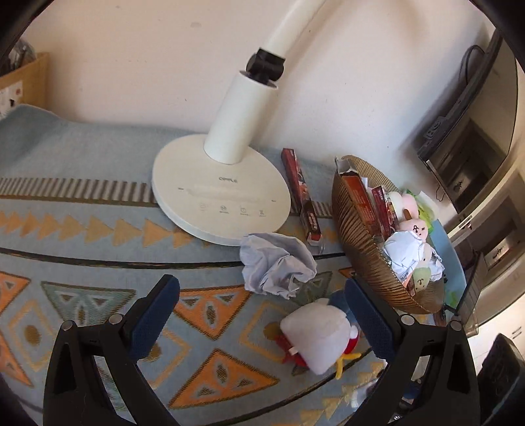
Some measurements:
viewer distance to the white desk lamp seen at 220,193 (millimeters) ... 188
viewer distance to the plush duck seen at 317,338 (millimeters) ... 120
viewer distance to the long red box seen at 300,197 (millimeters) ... 243
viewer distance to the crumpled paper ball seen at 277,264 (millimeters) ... 133
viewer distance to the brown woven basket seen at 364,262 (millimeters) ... 175
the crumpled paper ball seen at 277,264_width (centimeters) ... 5.7
